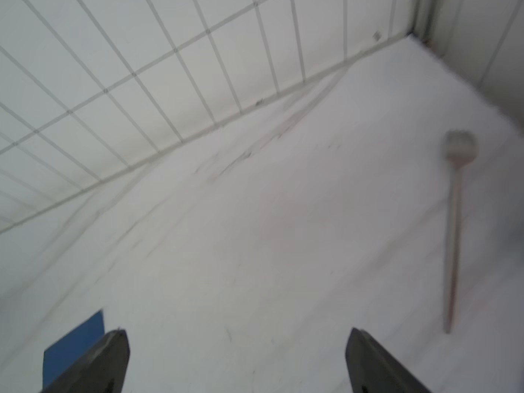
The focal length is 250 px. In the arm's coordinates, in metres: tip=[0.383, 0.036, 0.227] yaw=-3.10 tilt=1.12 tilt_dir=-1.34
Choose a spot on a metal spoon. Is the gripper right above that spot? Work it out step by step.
Metal spoon: at (454, 229)
Spot straight below the gripper: (313, 376)
Offset right in the picture ~ 0.168 m
Offset up in the picture ~ 0.121 m
Picture right, in the arm's axes = (cos(yaw), sin(yaw)) = (cos(-3.10), sin(-3.10)) = (-0.999, -0.042)
Picture up, in the arm's axes = (-sin(yaw), cos(yaw)) = (0.042, -0.999)
Move = offset right * picture right + offset up * picture up = 0.168 * (-0.999, -0.042) + 0.121 * (0.042, -0.999) = (-0.163, -0.128) m
Target = tip + move = (0.383, 0.036) + (-0.163, -0.128) = (0.220, -0.092) m
Distance to move = sqrt((-0.163)**2 + (-0.128)**2) = 0.207 m
Lined up (within 0.02 m)? 0.207 >= 0.02, so no
